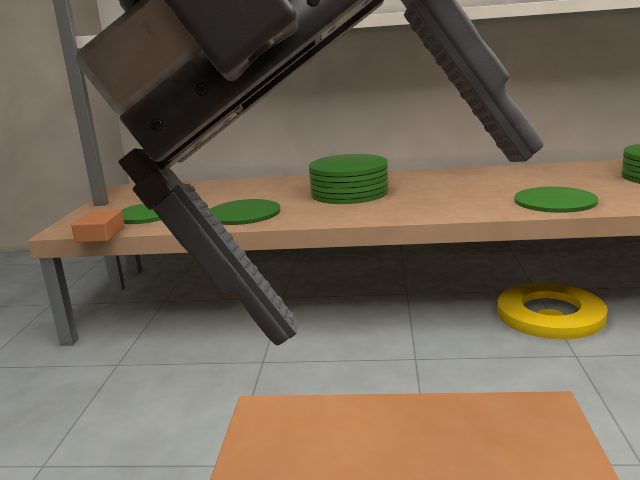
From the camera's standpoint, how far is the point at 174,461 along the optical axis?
6.223 ft

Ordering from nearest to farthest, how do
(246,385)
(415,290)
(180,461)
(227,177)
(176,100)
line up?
(176,100) → (180,461) → (246,385) → (415,290) → (227,177)

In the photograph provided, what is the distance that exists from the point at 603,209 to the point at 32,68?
3.118 m

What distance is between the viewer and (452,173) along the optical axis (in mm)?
3044

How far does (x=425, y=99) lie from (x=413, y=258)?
33.56 inches

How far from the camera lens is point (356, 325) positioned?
2661 mm

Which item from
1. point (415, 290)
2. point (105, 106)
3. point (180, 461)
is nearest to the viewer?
point (180, 461)

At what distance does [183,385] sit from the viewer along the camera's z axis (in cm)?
230.3

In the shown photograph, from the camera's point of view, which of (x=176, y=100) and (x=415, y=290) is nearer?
(x=176, y=100)

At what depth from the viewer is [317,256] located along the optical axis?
348.4 cm

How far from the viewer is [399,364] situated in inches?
92.00

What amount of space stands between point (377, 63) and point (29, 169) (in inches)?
87.31

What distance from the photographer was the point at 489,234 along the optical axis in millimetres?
2325

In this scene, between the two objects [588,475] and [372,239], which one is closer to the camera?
[588,475]

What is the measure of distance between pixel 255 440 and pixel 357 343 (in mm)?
1863

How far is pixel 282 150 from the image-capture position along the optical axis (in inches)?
128.98

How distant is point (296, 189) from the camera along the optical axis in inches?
116.60

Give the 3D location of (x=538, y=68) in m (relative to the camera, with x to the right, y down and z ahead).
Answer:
(1.086, -0.853, 3.033)

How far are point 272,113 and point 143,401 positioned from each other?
1647 mm

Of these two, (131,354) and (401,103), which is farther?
(401,103)

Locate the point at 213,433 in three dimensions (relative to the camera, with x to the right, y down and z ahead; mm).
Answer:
(-352, 639, 2015)

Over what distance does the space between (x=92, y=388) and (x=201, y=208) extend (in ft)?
7.601

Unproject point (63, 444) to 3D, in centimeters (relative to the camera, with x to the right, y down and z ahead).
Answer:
(-84.8, 67.6, 201.6)
